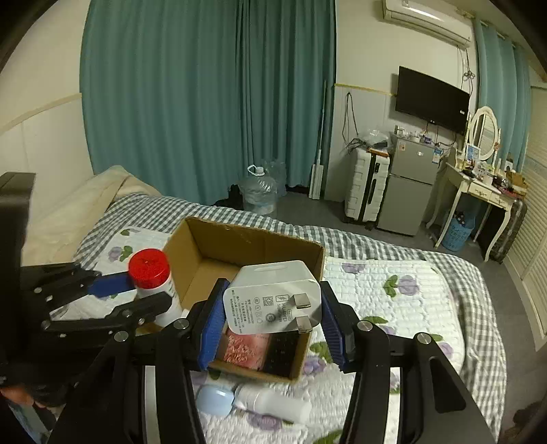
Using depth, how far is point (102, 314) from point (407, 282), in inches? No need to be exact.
approximately 22 in

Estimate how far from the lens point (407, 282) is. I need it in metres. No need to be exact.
approximately 0.32 m

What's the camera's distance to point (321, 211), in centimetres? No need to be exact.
approximately 191 cm

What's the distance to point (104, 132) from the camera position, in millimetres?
approximately 727 mm

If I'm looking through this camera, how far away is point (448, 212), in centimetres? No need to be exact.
approximately 132 cm

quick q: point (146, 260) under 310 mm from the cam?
yes

